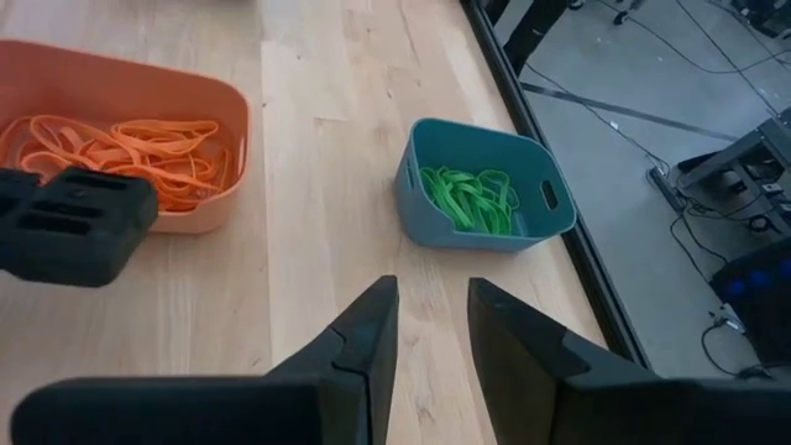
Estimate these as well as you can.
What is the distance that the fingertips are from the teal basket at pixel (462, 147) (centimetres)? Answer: 28.8 centimetres
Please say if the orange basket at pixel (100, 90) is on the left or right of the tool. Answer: Left
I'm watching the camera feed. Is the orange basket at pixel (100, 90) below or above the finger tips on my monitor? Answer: Above
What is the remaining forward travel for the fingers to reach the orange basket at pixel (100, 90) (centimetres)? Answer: 18.2 centimetres
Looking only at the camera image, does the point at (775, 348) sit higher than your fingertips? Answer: No
